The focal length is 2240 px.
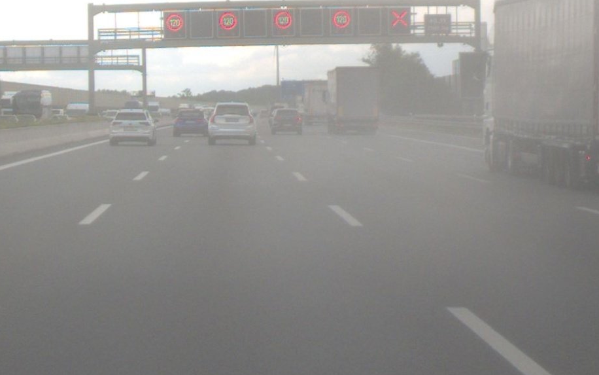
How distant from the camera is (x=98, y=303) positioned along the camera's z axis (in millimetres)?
17334

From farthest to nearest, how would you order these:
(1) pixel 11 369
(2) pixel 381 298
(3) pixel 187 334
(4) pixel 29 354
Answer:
1. (2) pixel 381 298
2. (3) pixel 187 334
3. (4) pixel 29 354
4. (1) pixel 11 369

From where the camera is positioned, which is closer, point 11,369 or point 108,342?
point 11,369

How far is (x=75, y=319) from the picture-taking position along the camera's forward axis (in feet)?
53.2

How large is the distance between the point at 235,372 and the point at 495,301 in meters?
5.43

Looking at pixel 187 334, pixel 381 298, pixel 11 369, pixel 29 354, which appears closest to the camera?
pixel 11 369

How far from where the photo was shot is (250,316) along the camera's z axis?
16.4 metres

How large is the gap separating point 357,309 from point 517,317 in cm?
128

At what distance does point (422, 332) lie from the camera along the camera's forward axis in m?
15.5

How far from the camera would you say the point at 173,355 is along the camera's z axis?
13.9 meters

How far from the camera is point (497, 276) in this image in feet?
68.4

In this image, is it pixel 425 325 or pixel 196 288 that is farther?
pixel 196 288

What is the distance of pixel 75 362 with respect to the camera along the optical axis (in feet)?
44.6

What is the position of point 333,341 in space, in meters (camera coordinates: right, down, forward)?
(0.22, 1.01, 14.84)

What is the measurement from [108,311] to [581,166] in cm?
2713

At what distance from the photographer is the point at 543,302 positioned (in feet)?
59.0

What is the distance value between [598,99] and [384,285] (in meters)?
19.6

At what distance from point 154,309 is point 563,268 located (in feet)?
18.9

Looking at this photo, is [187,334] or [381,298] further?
[381,298]

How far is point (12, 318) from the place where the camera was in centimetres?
1621

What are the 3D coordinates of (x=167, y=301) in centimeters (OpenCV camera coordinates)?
(-105, 90, 1779)

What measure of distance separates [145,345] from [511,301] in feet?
14.0

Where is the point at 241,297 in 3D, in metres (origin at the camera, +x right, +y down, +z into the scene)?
(-0.47, 0.89, 18.25)
